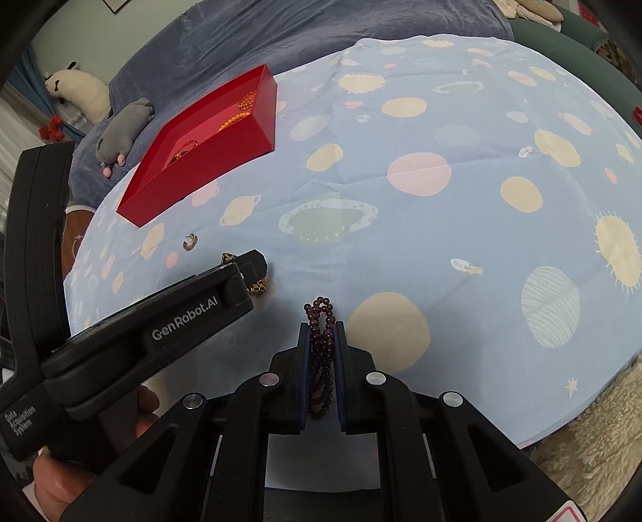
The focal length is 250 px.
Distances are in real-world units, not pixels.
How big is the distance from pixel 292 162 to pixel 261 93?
12.8 centimetres

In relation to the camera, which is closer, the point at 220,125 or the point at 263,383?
the point at 263,383

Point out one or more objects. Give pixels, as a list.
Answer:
- dark purple bead bracelet (320, 317)
- fluffy cream rug (594, 442)

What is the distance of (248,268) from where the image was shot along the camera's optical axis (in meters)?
0.14

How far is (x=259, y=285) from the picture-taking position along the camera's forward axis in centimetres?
16.4

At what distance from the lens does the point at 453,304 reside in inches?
4.74

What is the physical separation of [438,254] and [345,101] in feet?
0.69

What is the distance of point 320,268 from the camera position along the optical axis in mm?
159

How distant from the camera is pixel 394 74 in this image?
0.24 metres

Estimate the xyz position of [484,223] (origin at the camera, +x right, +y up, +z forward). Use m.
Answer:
(0.102, 0.030, 0.131)

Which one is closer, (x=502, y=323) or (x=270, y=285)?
(x=502, y=323)

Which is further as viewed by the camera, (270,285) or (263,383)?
(270,285)

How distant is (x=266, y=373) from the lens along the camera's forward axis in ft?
0.27

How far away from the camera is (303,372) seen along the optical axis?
84 mm

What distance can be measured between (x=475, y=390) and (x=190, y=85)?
4.994 feet

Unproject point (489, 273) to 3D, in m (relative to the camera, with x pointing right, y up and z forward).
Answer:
(0.095, -0.002, 0.119)

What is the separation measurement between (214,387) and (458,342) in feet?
0.51

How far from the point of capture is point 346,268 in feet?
0.50
